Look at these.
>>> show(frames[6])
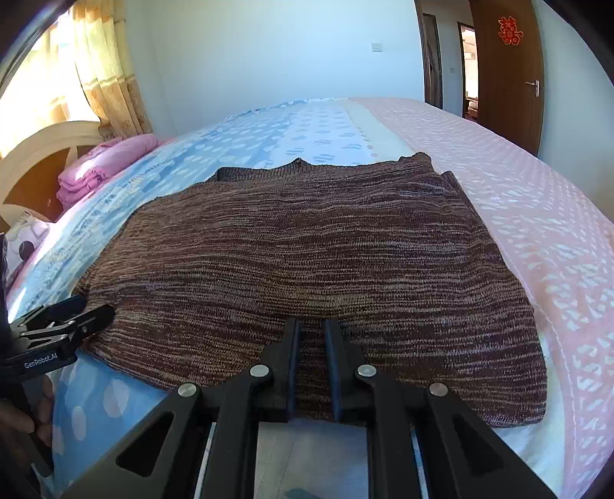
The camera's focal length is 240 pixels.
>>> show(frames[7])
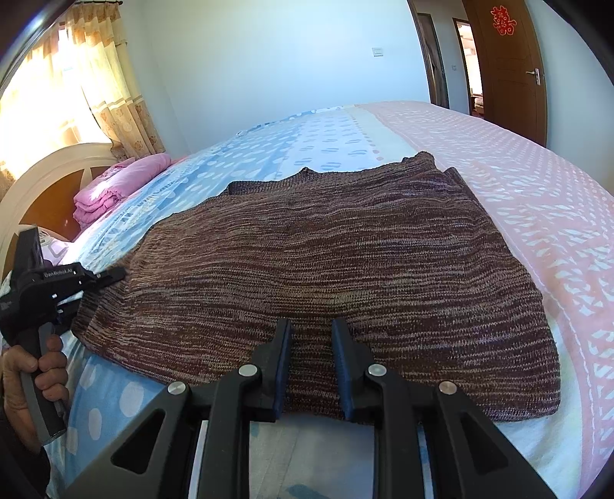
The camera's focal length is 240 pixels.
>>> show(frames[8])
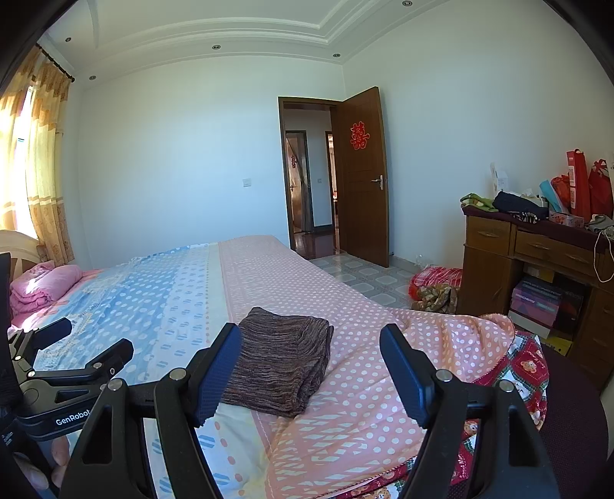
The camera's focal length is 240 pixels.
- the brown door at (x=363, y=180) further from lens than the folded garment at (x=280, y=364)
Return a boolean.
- true
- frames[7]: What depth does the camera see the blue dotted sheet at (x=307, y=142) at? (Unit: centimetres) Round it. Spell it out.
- forty-five centimetres
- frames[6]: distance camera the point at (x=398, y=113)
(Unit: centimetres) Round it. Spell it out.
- fifty-two centimetres
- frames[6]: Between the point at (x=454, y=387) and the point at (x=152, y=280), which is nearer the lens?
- the point at (x=454, y=387)
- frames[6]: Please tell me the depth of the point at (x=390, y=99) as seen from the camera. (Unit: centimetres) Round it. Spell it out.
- eighty-four centimetres
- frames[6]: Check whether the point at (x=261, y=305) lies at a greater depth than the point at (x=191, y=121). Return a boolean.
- false
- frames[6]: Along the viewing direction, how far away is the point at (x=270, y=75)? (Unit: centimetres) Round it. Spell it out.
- one hundred fifty-six centimetres
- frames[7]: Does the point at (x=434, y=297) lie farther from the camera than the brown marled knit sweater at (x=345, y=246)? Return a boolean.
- false
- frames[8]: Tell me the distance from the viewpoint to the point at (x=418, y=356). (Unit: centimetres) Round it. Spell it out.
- nine centimetres
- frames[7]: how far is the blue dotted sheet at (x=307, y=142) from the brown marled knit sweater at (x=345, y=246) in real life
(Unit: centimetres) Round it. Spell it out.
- thirty-eight centimetres
